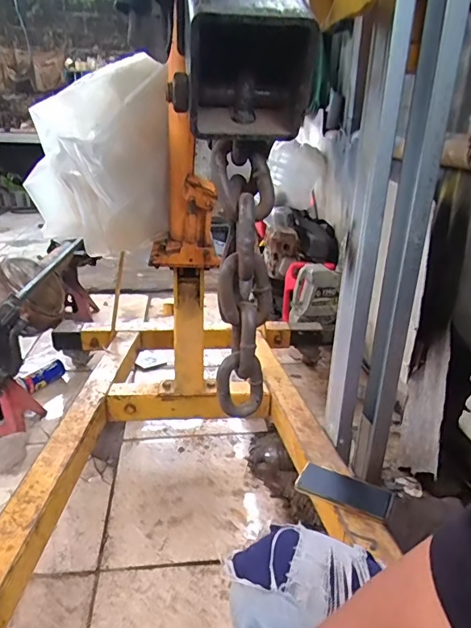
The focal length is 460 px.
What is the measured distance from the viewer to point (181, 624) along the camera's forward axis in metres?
0.77

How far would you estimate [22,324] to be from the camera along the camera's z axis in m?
0.96

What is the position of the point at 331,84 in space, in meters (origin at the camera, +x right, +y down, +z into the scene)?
(0.376, -0.904, 1.844)

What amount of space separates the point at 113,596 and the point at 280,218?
60.20 inches

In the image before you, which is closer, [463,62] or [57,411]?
[463,62]

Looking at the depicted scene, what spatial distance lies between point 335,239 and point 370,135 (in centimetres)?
121.5

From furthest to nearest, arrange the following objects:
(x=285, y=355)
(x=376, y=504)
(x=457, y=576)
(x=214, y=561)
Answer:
(x=285, y=355) > (x=214, y=561) > (x=376, y=504) > (x=457, y=576)

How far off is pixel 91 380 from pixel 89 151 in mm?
622

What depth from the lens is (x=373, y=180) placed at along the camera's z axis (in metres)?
0.74

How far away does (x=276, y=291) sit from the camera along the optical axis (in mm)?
2189

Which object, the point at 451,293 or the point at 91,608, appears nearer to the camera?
the point at 91,608

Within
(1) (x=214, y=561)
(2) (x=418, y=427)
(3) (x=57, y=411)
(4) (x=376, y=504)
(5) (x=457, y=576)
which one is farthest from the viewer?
(3) (x=57, y=411)

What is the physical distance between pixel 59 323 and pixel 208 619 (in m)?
0.97

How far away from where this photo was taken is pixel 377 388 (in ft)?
3.15

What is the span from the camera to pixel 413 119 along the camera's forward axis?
737mm

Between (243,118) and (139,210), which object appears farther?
(139,210)

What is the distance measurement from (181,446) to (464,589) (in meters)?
1.05

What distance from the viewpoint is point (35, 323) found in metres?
1.33

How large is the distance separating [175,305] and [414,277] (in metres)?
0.55

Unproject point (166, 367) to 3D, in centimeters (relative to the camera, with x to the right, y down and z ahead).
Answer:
(-24.9, 19.3, 165.2)

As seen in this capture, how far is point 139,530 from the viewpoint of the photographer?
0.95 meters

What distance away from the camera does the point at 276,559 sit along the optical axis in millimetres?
422

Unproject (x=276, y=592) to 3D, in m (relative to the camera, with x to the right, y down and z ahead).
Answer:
(0.036, 0.247, 0.403)
